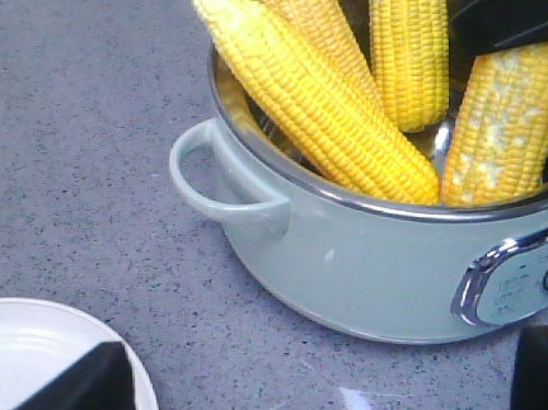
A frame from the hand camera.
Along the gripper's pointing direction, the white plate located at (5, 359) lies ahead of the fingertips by 21 cm.
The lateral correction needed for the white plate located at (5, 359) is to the left.
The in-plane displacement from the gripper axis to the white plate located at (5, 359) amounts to 18 cm to the left and 14 cm down.
